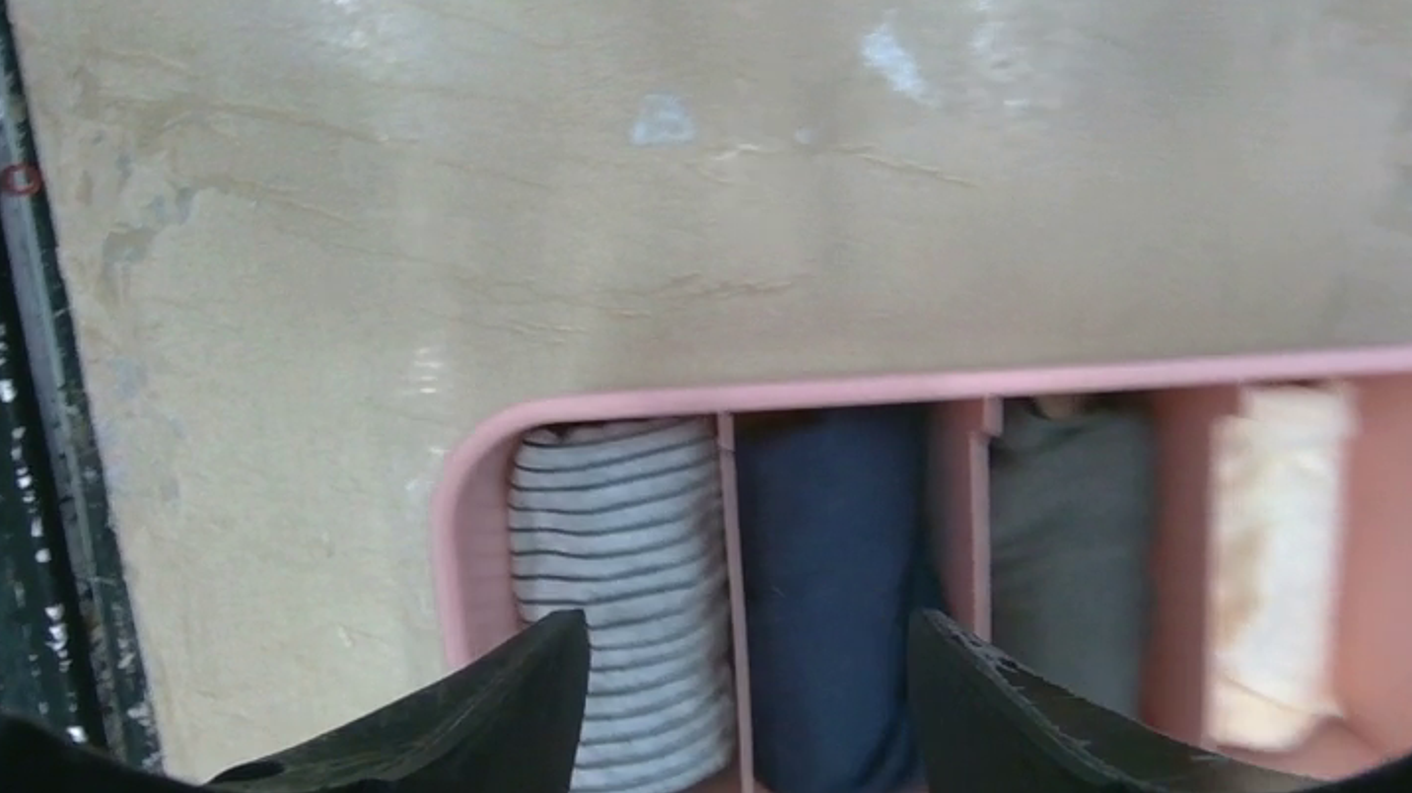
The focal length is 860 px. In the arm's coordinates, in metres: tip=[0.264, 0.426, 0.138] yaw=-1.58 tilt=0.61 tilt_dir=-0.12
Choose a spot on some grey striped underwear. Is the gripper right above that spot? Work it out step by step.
Grey striped underwear: at (618, 535)
Going straight down, the gripper lands at: (724, 522)
Offset right in the picture ≈ -0.026 m
Offset up in the picture ≈ 0.000 m
Picture right, in the arm's axes = (cos(yaw), sin(yaw)) = (cos(-1.58), sin(-1.58)) = (-0.009, -1.000)
Picture up, in the arm's axes = (-sin(yaw), cos(yaw)) = (1.000, -0.009)
Move = offset right × picture right + offset up × picture up = -0.026 × (-0.009, -1.000) + 0.000 × (1.000, -0.009) = (0.000, 0.026) m
New position = tip + move = (0.264, 0.426) + (0.000, 0.026) = (0.264, 0.452) m
Length of the move = √(0.000² + 0.026²) = 0.026 m
Lined up (within 0.02 m)? 0.026 ≥ 0.02, so no
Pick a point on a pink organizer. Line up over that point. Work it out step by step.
Pink organizer: at (1409, 502)
Going straight down, the gripper lands at: (724, 522)
Offset right in the picture ≈ 0.177 m
Offset up in the picture ≈ 0.004 m
Picture right, in the arm's axes = (cos(yaw), sin(yaw)) = (cos(-1.58), sin(-1.58)) = (-0.009, -1.000)
Picture up, in the arm's axes = (-sin(yaw), cos(yaw)) = (1.000, -0.009)
Move = offset right × picture right + offset up × picture up = 0.177 × (-0.009, -1.000) + 0.004 × (1.000, -0.009) = (0.002, -0.177) m
New position = tip + move = (0.264, 0.426) + (0.002, -0.177) = (0.266, 0.249) m
Length of the move = √(0.002² + (-0.177)²) = 0.177 m
Already lined up (within 0.02 m)? 0.177 ≥ 0.02, so no
